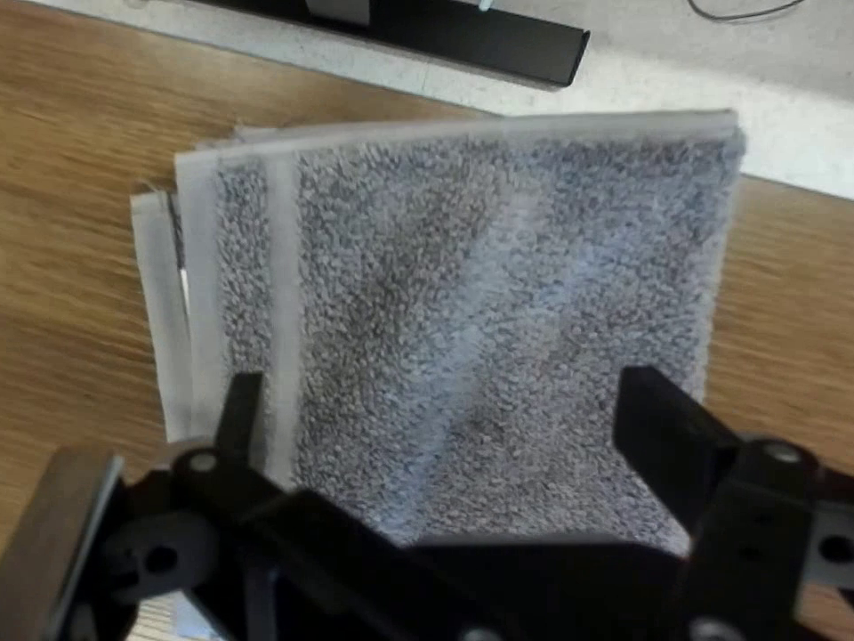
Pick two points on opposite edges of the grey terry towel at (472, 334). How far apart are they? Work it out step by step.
True size ~ 17.3 cm
Edge pixels: (189, 341), (710, 329)
Apparent size = sqrt((710 - 189)**2 + (341 - 329)**2) = 521 px
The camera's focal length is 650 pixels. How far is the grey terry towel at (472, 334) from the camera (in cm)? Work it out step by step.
Distance from the camera = focal length * true size / apparent size = 650 * 17.3 / 521 = 21.6 cm
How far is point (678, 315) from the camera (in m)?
0.21
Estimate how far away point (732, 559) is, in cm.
8.2
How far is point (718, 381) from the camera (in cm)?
21.7
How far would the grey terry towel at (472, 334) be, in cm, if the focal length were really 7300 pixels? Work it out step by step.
Distance from the camera = focal length * true size / apparent size = 7300 * 17.3 / 521 = 242.4 cm
